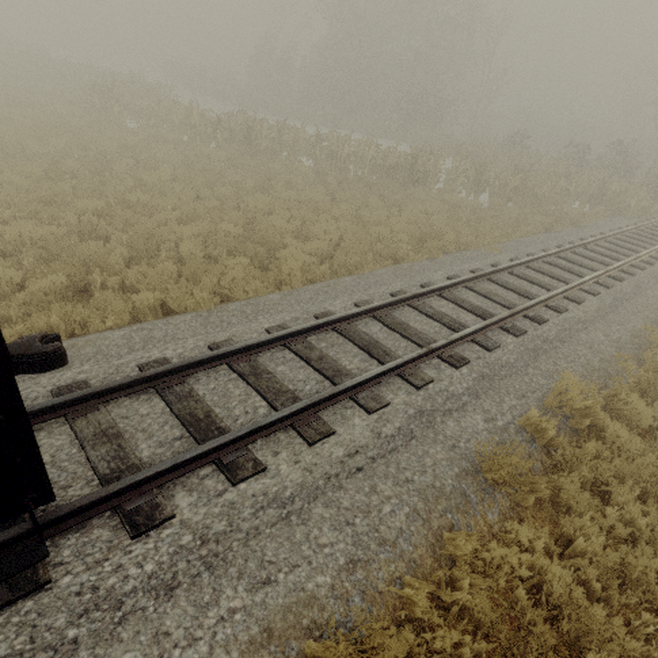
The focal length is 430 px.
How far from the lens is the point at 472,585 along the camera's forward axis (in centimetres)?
426

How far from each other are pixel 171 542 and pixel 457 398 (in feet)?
14.4

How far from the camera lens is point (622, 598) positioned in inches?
173

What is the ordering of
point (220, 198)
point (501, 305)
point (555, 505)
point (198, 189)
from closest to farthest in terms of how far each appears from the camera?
point (555, 505) → point (501, 305) → point (220, 198) → point (198, 189)

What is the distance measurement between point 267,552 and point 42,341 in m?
2.92

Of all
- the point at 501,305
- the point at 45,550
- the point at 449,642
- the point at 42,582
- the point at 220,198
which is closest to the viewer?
the point at 45,550

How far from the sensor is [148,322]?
24.9ft

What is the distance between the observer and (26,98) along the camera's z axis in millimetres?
23118

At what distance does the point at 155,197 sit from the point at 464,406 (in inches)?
460

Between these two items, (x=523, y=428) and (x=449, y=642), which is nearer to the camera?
(x=449, y=642)

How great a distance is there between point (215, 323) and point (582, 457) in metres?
6.10

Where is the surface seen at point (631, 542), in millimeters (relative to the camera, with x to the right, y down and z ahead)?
(3942, 2777, 5281)

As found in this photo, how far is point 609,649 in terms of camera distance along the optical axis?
379 cm

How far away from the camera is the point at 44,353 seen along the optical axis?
3990 mm

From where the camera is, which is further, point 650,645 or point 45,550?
point 650,645

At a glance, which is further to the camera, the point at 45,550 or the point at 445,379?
the point at 445,379

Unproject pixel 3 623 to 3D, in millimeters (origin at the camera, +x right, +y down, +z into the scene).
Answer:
(-2442, 2220, 3220)

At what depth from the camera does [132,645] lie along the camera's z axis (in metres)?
3.30

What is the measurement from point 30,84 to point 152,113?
11057 mm

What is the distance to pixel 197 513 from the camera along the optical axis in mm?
4208

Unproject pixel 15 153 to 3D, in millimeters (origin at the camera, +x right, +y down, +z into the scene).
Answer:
(-10212, -5651, 15181)

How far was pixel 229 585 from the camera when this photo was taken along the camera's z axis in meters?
3.78

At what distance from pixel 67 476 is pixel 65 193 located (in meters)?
11.2
